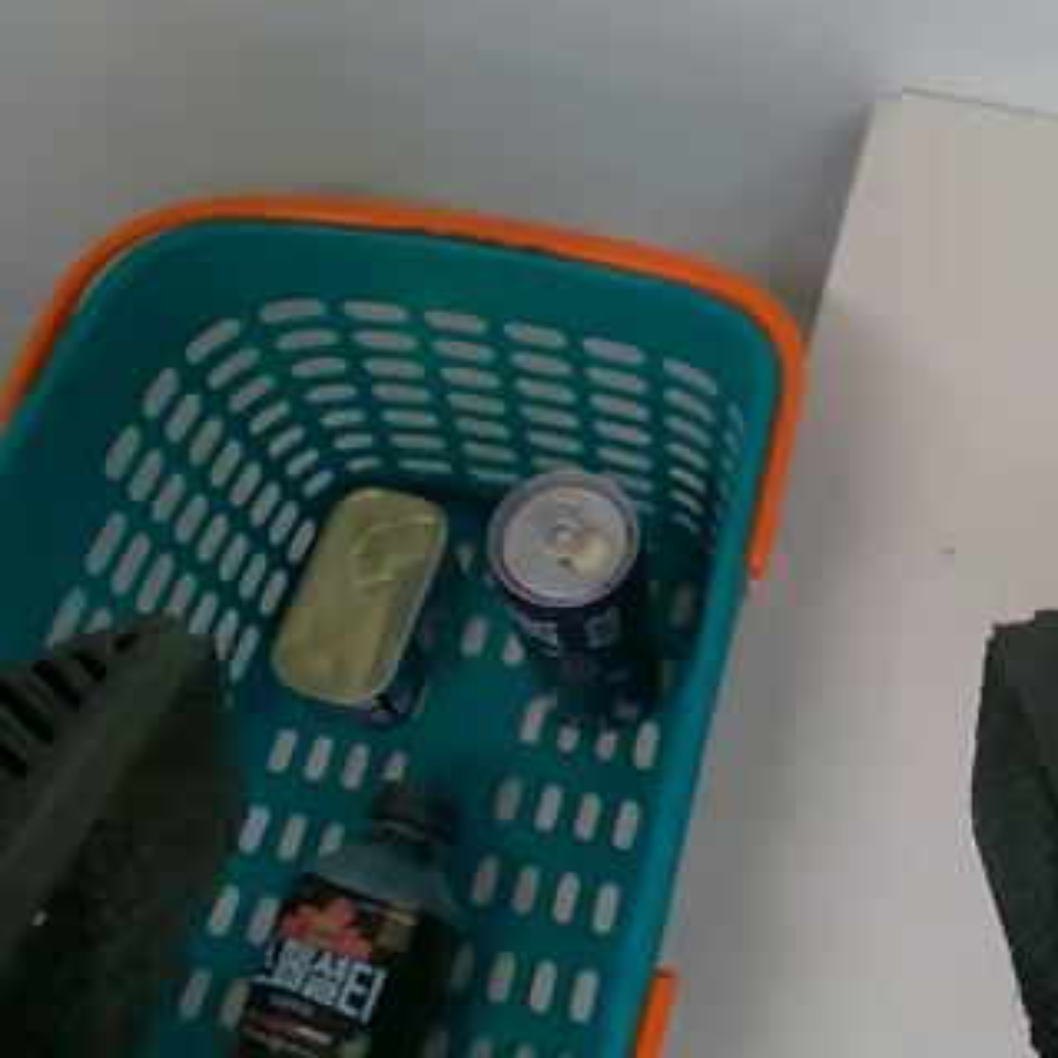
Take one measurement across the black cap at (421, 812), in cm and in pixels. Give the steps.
True span ≈ 3.5 cm
Edge pixels: (372, 800), (456, 822)
Span in pixels = √((456 - 372)² + (822 - 800)²) = 87 px
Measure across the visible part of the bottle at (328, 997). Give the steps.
True span ≈ 6.8 cm
Edge pixels: (259, 971), (424, 1033)
Span in pixels = √((424 - 259)² + (1033 - 971)²) = 176 px
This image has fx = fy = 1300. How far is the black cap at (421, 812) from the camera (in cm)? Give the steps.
Depth = focal length · true span / span in pixels = 1300 · 3.5 / 87 = 52.3 cm
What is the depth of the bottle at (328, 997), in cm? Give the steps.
Depth = focal length · true span / span in pixels = 1300 · 6.8 / 176 = 50.2 cm
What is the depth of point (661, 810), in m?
0.38
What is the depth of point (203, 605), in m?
0.56
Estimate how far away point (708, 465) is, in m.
0.56
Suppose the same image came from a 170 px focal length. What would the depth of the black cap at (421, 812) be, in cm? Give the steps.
Depth = focal length · true span / span in pixels = 170 · 3.5 / 87 = 6.8 cm
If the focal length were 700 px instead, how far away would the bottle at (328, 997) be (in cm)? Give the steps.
Depth = focal length · true span / span in pixels = 700 · 6.8 / 176 = 27.0 cm
